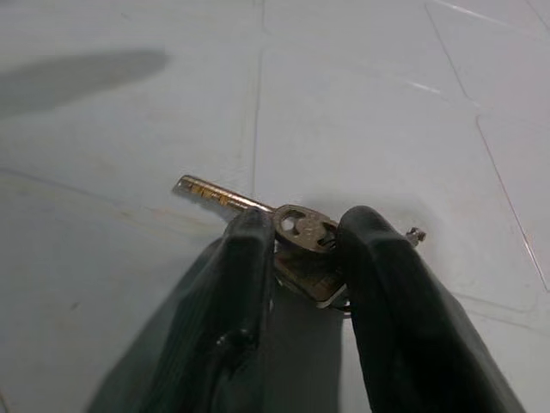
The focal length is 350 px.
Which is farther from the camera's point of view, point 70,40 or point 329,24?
point 329,24

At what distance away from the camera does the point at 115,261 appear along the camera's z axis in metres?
0.09

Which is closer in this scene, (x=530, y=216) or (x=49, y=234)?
(x=49, y=234)

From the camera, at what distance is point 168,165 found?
4.49 inches

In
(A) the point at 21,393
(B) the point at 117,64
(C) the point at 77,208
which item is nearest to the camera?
(A) the point at 21,393

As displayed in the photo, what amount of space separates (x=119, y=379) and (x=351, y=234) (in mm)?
68

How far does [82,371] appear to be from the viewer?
77mm

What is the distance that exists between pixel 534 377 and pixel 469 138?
10.2 cm

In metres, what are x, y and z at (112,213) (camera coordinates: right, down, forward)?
(-0.046, 0.004, 0.100)

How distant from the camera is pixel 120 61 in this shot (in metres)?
0.13

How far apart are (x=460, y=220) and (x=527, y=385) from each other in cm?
5.7

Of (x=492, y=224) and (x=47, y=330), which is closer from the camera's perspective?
(x=47, y=330)

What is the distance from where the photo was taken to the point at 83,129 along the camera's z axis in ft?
0.37

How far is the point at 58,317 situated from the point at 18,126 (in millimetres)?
63

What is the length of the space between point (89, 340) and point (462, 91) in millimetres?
198

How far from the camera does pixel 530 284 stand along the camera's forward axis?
5.05 inches

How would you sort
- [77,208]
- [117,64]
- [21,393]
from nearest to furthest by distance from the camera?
[21,393]
[77,208]
[117,64]

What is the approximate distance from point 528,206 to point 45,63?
198 mm

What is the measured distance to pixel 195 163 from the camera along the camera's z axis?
0.384 ft

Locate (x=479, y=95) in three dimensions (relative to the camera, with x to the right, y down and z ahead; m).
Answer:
(0.110, -0.056, 0.187)

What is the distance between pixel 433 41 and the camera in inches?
8.11

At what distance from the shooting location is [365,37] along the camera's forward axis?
19.0cm

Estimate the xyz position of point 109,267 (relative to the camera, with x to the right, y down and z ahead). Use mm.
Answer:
(-43, 17, 92)
